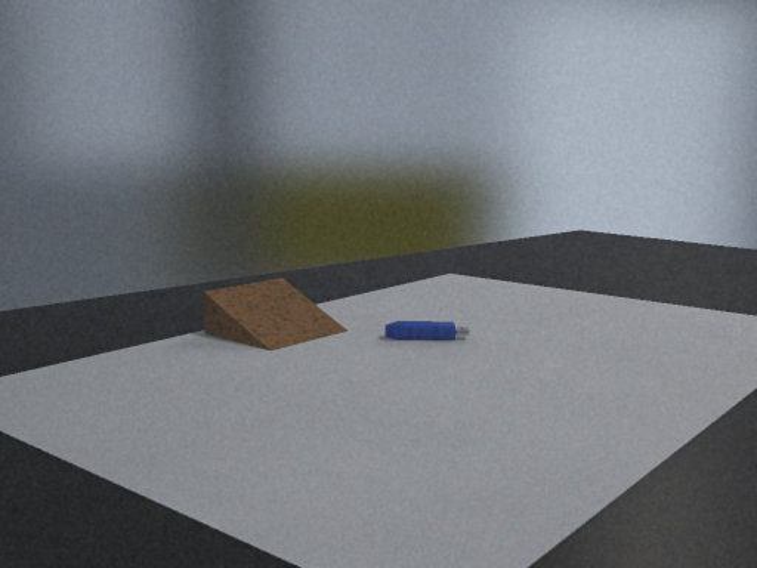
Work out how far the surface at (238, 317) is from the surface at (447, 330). 4 inches.
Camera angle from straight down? 79 degrees.
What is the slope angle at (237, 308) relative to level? 24 degrees.
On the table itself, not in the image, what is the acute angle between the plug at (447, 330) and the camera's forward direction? 90 degrees.
